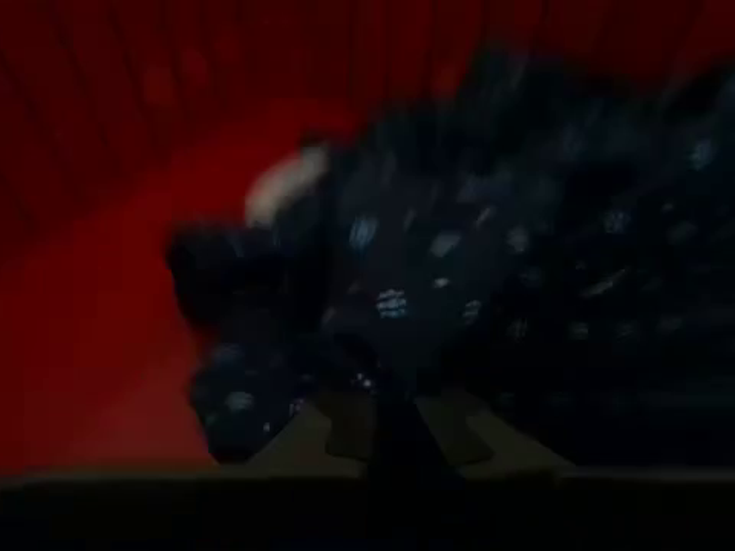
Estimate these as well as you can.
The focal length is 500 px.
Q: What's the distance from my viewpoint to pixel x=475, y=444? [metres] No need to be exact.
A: 0.06 metres
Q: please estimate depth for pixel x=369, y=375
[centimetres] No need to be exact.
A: 9 centimetres
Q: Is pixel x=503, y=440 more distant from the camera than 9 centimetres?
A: no
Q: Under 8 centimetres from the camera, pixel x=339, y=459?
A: yes
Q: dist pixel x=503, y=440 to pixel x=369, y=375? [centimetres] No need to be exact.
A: 3 centimetres
